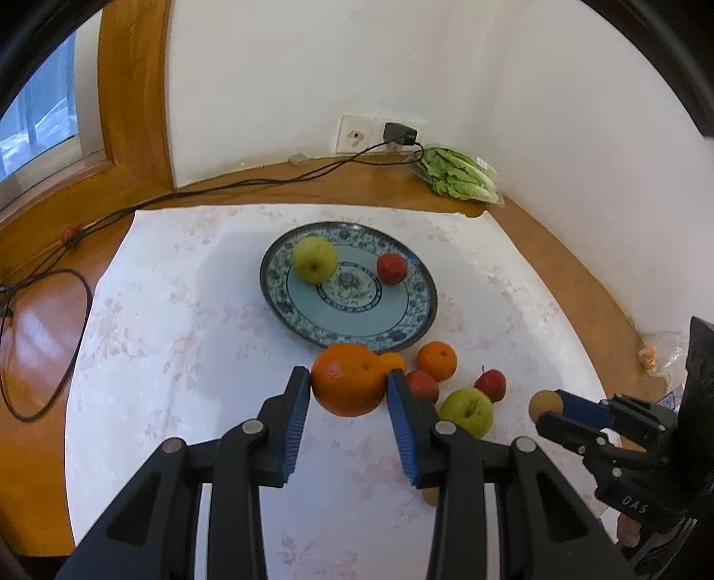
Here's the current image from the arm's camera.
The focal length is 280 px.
What's the distance to the red apple at [392, 268] from the camera position? It's roughly 11 in from the lens.
What's the distance to the plate at [404, 333] from the camera position? It's roughly 10 in from the lens.
What's the distance to the white cloth at [179, 357] from the camera position? It's roughly 8 in from the lens.
What's the distance to the green apple at [313, 259] from the camera position? It's roughly 9 in from the lens.
What's the distance to the surface at [354, 473] from the camera position? It's roughly 7 in from the lens.
What's the distance to the surface at [249, 191] from the camera position? It's roughly 15 in from the lens.
